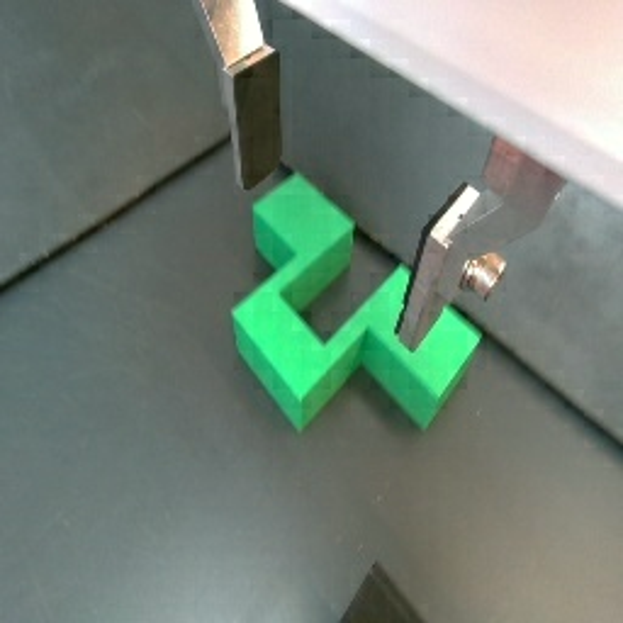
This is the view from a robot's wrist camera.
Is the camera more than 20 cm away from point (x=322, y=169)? Yes.
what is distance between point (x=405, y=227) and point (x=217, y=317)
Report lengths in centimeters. About 14.5 cm.
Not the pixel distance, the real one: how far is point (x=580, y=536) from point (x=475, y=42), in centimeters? About 21.7 cm.
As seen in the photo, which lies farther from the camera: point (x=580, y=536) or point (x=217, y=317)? Point (x=217, y=317).
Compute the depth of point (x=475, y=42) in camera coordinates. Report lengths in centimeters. About 6.4 cm.
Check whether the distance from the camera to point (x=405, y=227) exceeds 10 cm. Yes.
